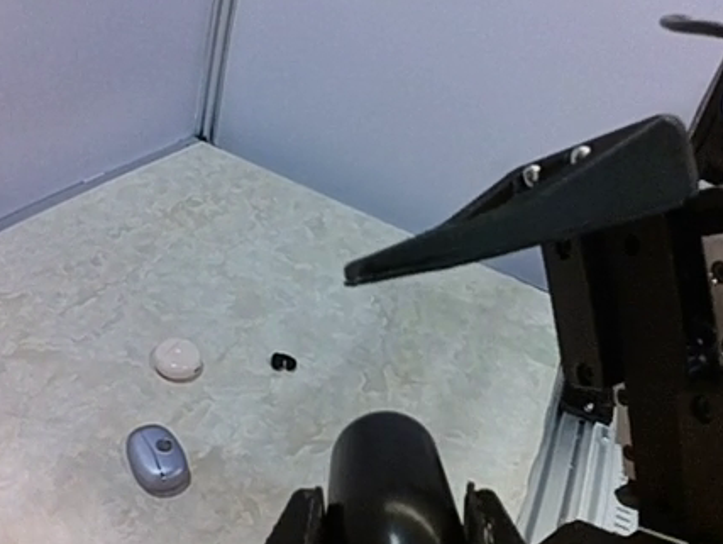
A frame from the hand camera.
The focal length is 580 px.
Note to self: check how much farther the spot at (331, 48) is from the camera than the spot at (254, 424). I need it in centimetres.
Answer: 35.9 centimetres
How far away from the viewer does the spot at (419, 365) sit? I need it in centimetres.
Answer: 66.2 centimetres
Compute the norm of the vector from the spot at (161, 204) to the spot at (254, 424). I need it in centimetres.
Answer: 40.9 centimetres
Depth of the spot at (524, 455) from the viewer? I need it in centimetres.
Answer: 57.6 centimetres
